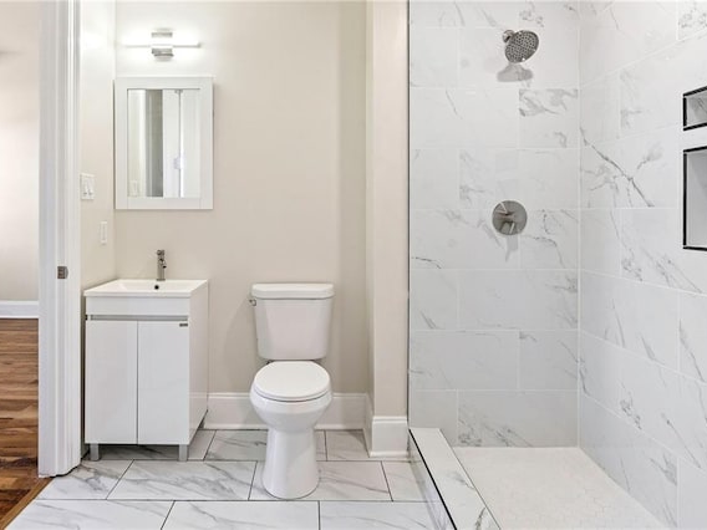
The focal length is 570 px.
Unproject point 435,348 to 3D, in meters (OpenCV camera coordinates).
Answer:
(0.36, 0.37, 2.53)

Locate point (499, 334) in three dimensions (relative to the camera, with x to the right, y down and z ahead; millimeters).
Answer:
(633, 299, 2455)

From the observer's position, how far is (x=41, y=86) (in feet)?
7.81

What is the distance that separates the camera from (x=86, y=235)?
2.64 metres

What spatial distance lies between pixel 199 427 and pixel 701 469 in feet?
7.54

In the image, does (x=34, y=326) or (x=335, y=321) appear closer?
(x=335, y=321)

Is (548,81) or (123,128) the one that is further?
(123,128)

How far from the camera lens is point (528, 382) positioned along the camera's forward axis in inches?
96.4

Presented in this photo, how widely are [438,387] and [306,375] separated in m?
0.59

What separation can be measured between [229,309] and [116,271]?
2.01ft

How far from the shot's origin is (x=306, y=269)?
3059mm

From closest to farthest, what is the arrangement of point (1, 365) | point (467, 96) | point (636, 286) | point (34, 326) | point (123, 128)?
point (636, 286) < point (467, 96) < point (123, 128) < point (1, 365) < point (34, 326)

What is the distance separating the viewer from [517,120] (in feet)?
7.81

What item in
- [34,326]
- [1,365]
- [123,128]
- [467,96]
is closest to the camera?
[467,96]

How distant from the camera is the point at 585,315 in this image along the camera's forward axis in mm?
2381

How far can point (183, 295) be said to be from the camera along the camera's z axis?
8.38 ft

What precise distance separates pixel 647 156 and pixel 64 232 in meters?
2.30

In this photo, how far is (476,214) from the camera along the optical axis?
2411 millimetres

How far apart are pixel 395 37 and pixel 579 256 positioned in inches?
50.1

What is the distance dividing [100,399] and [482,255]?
1799 millimetres

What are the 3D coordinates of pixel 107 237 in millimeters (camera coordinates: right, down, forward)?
(-1234, -141, 2897)

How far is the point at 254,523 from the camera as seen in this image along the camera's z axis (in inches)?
81.5

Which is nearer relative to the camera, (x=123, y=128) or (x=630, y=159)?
(x=630, y=159)
